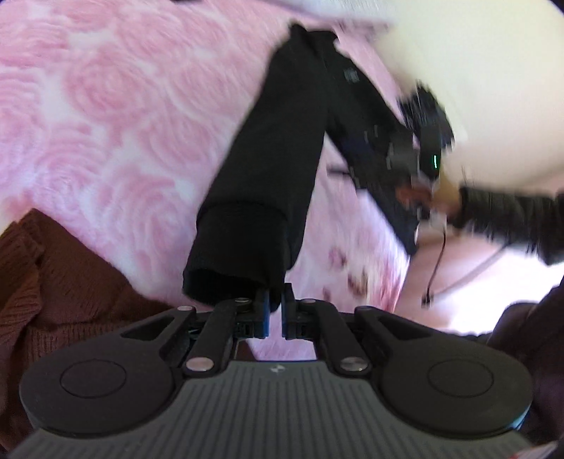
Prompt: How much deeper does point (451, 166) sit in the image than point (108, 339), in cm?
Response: 146.4

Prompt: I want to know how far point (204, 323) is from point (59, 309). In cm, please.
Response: 13.6

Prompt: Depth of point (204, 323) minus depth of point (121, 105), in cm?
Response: -14.4

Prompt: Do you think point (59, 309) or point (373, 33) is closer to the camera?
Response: point (59, 309)

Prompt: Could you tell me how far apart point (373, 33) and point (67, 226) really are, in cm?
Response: 169.5

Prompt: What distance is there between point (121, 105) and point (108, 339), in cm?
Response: 26.7

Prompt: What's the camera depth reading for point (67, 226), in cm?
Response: 16.7

